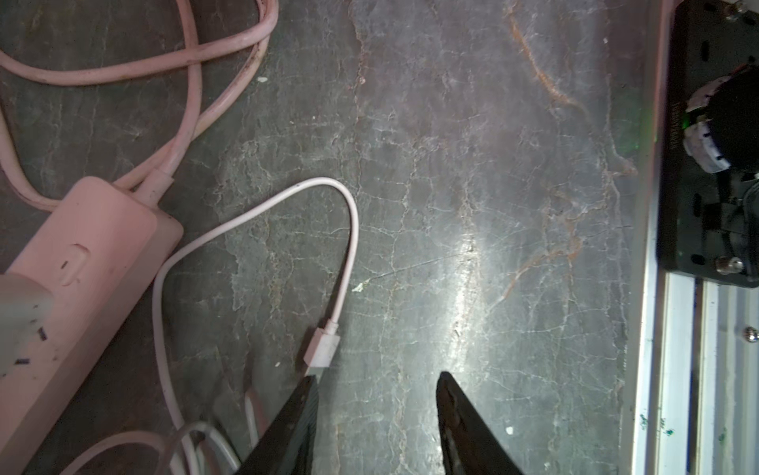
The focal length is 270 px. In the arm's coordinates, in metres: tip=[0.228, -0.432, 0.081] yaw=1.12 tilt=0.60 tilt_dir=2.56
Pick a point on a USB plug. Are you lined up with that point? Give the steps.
USB plug: pixel (322, 348)
Going straight down, the gripper lands at: (367, 339)
Error right in the picture ≈ -0.026 m
Error up in the picture ≈ -0.004 m
Picture right, in the arm's axes = (cos(yaw), sin(yaw)) = (cos(1.12), sin(1.12)) = (0.436, 0.900)
Picture up, in the arm's axes = (-sin(yaw), cos(yaw)) = (-0.900, 0.436)
Move = error right × picture right + error up × picture up = -0.026 × (0.436, 0.900) + (-0.004) × (-0.900, 0.436) = (-0.008, -0.025) m
Goal = tip + move = (0.228, -0.432) + (-0.008, -0.025) = (0.220, -0.457) m
Distance to move = √((-0.008)² + (-0.025)²) = 0.026 m
Lined up (within 0.02 m)? 0.026 ≥ 0.02, so no
